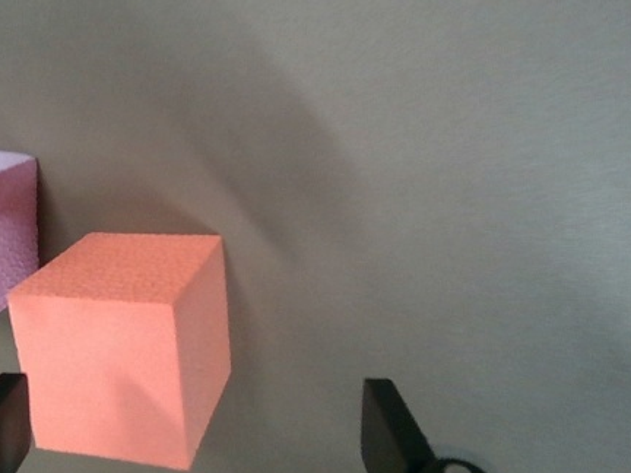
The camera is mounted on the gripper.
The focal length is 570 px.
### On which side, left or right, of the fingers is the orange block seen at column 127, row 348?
left

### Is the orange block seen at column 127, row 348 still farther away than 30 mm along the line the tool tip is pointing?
No.

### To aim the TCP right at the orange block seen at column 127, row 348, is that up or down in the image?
up

